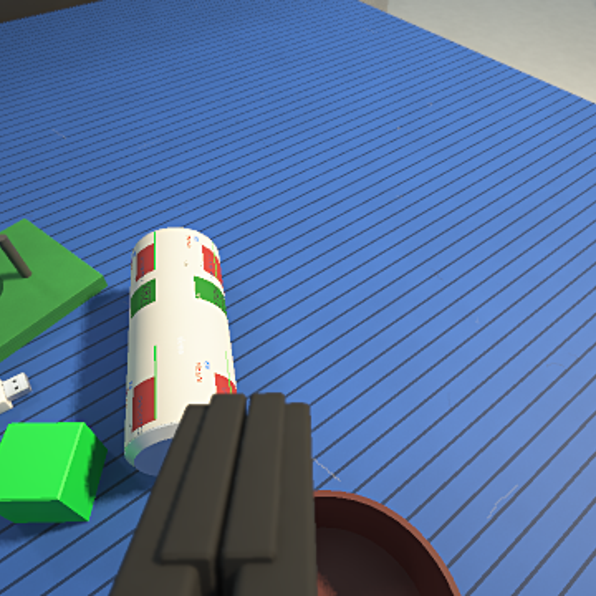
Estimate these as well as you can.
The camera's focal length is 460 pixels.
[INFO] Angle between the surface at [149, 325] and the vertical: 67°
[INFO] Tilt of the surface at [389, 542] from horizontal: 85°
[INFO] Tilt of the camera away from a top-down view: 40°
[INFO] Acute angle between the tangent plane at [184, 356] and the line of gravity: 76°
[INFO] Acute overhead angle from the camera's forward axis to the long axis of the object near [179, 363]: 10°
